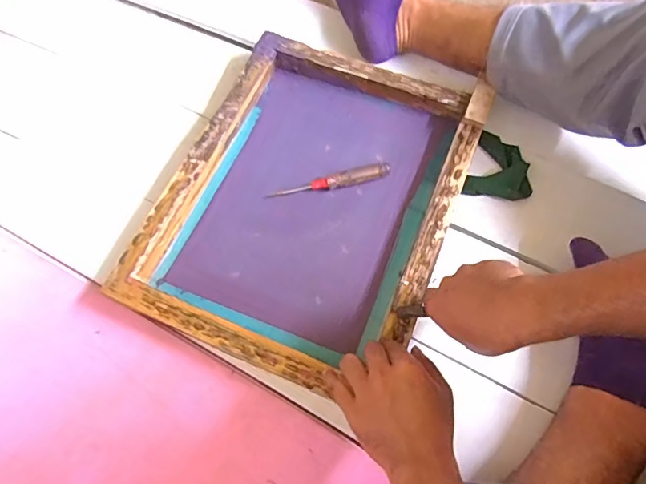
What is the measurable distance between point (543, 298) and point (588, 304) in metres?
0.032

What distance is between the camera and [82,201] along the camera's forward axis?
0.655m

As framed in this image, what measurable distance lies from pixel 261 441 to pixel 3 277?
1.309 ft

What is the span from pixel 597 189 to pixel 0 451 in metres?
0.793

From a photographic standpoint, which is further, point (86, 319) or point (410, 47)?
point (410, 47)

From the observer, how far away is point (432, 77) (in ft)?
2.365

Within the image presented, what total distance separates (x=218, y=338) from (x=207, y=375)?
0.055 metres

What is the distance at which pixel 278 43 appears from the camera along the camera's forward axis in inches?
27.61

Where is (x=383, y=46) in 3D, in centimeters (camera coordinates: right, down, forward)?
(9.3, -30.1, 72.4)

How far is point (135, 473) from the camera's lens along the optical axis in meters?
0.519

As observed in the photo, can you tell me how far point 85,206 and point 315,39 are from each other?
419mm

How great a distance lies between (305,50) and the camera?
27.64 inches

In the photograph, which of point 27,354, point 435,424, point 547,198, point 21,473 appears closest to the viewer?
point 435,424

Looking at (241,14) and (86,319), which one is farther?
(241,14)

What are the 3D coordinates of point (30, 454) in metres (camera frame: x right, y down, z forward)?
(-0.326, 0.238, 0.527)

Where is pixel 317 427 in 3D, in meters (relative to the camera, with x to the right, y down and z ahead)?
(-0.006, 0.209, 0.530)

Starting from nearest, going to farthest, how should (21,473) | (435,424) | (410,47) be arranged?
(435,424) < (21,473) < (410,47)

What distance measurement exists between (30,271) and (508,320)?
582 millimetres

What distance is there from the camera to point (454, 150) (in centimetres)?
63.4

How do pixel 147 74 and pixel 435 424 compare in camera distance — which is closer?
pixel 435 424

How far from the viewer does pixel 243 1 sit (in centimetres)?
79.3

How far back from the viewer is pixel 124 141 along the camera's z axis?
70.2 cm

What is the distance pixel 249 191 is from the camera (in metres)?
0.643
